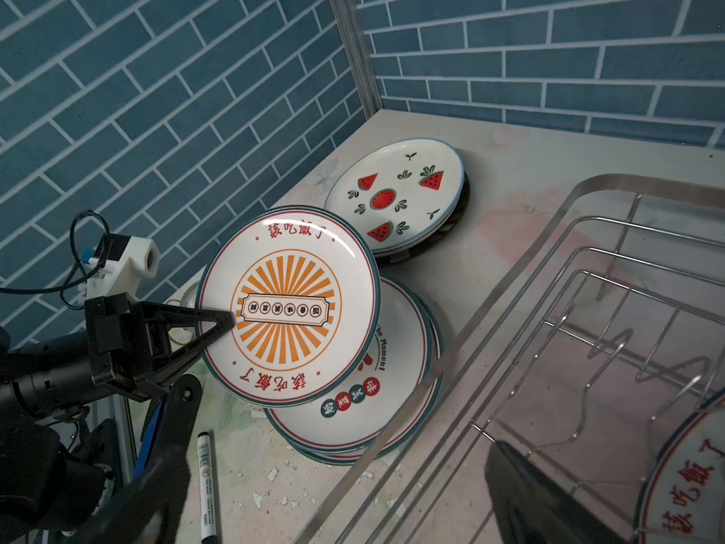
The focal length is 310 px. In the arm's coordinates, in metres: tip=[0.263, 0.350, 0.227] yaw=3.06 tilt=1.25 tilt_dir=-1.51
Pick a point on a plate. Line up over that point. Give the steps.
Plate: at (293, 273)
Spot straight below the gripper: (436, 539)
Offset right in the picture ≈ -0.077 m
Offset up in the picture ≈ 0.189 m
Picture right, in the arm's axes = (cos(yaw), sin(yaw)) = (cos(3.06), sin(3.06)) = (-0.997, 0.082)
Picture up, in the arm's axes = (-sin(yaw), cos(yaw)) = (-0.082, -0.997)
Move = offset right · picture right + offset up · picture up = -0.077 · (-0.997, 0.082) + 0.189 · (-0.082, -0.997) = (0.061, -0.195) m
Goal = tip + move = (0.263, 0.350) + (0.061, -0.195) = (0.324, 0.155) m
Length of the move = √(0.061² + (-0.195)²) = 0.204 m
Lined up before the move (within 0.02 m)? 0.204 ≥ 0.02, so no
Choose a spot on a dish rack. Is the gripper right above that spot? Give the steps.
Dish rack: at (613, 329)
Spot straight below the gripper: (436, 539)
Offset right in the picture ≈ 0.187 m
Offset up in the picture ≈ 0.130 m
Picture right, in the arm's axes = (cos(yaw), sin(yaw)) = (cos(3.06), sin(3.06)) = (-0.997, 0.082)
Picture up, in the arm's axes = (-sin(yaw), cos(yaw)) = (-0.082, -0.997)
Move = offset right · picture right + offset up · picture up = 0.187 · (-0.997, 0.082) + 0.130 · (-0.082, -0.997) = (-0.197, -0.114) m
Goal = tip + move = (0.263, 0.350) + (-0.197, -0.114) = (0.066, 0.236) m
Length of the move = √((-0.197)² + (-0.114)²) = 0.228 m
Lined up (within 0.02 m)? 0.228 ≥ 0.02, so no
